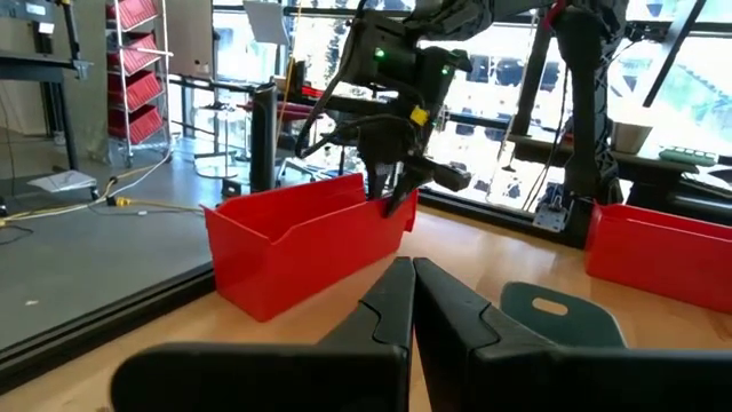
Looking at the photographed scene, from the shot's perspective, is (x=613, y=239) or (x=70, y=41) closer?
(x=613, y=239)

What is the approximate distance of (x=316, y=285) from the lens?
0.452 meters

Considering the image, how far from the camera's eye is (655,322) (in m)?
0.488

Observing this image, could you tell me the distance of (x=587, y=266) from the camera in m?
0.608

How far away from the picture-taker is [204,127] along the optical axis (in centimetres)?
422.9

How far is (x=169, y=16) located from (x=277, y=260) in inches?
179.97

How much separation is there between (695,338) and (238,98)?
419.1 centimetres

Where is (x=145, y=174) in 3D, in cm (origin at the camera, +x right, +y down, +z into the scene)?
(-224.1, -35.4, 368.6)

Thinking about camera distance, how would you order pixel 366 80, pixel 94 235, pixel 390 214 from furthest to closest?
1. pixel 94 235
2. pixel 390 214
3. pixel 366 80

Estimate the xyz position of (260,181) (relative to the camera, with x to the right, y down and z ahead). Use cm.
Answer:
(-75.8, -19.7, 257.0)

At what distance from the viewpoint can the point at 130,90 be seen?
148.66 inches

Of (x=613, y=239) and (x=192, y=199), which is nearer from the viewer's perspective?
(x=613, y=239)

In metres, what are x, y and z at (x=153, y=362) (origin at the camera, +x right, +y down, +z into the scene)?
(-0.021, 0.015, 0.035)

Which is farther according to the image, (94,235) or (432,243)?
(94,235)

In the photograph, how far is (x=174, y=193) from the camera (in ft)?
10.728

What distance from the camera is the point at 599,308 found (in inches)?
14.86

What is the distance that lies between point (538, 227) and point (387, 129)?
0.466 metres

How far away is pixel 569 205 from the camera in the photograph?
753 mm

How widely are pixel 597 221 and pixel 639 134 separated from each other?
513 millimetres

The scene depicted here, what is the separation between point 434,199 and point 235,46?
394.4cm

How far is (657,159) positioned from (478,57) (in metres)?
2.366

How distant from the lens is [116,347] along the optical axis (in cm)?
33.3

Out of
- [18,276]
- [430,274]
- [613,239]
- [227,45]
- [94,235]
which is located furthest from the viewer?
[227,45]
